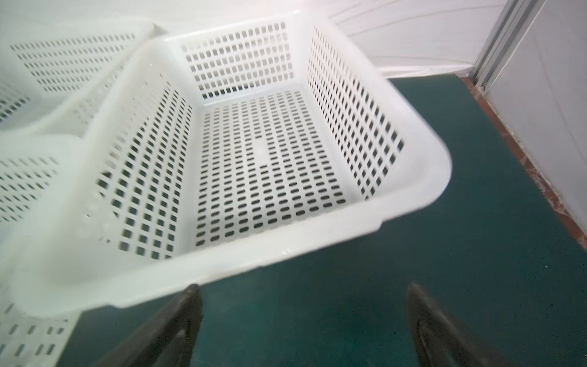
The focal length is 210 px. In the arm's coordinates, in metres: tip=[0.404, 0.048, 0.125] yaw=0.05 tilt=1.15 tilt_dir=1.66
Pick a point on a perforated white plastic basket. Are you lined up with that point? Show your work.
Perforated white plastic basket: at (260, 149)
Spot straight below the gripper: (312, 322)
Gap right in the image ≈ -0.066 m
Gap up in the image ≈ 0.192 m
Image right, in the arm's axes = (cos(yaw), sin(yaw)) = (cos(0.05), sin(0.05)) = (0.999, 0.050)
Image up, in the arm's axes = (-sin(yaw), cos(yaw)) = (-0.050, 0.999)
Move = gap right × image right + gap up × image up = -0.066 × (0.999, 0.050) + 0.192 × (-0.050, 0.999) = (-0.076, 0.189) m
New position = tip + move = (0.404, 0.048) + (-0.076, 0.189) = (0.328, 0.237) m
Distance to move = √((-0.076)² + 0.189²) = 0.204 m
Lined up (within 0.02 m)? 0.204 ≥ 0.02, so no
